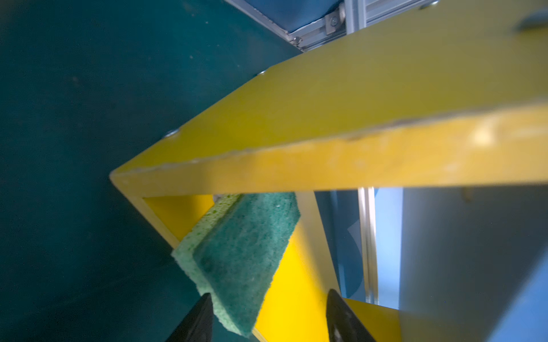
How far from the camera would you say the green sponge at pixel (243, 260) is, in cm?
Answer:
11.8cm or so.
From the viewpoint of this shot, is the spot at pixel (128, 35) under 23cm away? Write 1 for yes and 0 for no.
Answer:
1
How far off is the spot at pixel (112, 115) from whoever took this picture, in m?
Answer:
Maybe 0.088m.
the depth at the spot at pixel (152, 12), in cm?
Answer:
Around 10.6cm.
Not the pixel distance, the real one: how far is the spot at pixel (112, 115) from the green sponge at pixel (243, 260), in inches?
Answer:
Approximately 3.8in.
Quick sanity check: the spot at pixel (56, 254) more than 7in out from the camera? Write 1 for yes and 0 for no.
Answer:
0
